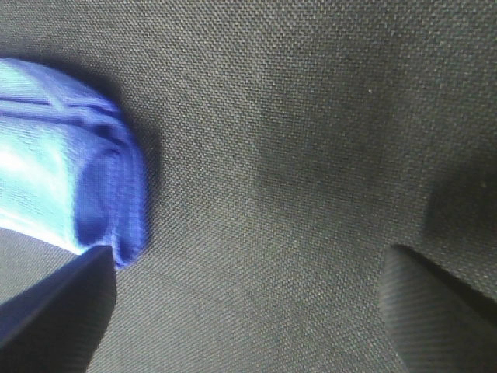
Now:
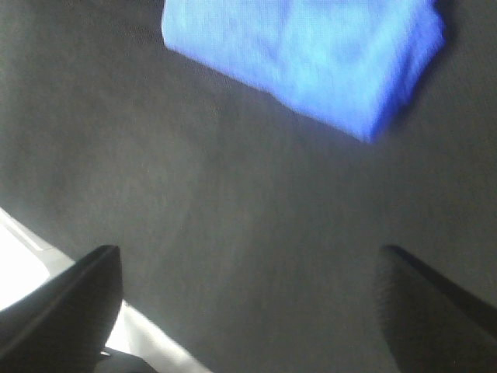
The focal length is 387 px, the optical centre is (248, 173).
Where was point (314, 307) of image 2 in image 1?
out of view
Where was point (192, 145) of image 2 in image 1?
hidden
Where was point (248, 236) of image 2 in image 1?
out of view
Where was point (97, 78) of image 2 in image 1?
out of view
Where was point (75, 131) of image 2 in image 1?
out of view
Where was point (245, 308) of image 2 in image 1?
out of view
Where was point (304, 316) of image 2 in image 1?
out of view
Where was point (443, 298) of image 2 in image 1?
on the gripper
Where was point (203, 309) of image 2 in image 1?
out of view
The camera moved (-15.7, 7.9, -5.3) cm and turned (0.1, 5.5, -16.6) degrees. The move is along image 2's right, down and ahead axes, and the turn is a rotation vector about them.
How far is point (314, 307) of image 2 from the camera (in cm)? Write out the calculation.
In image 1: out of view, so can't triangulate
Estimated depth: about 29.0 cm
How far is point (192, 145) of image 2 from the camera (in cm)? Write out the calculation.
In image 1: hidden, so can't triangulate
Estimated depth: about 31.5 cm
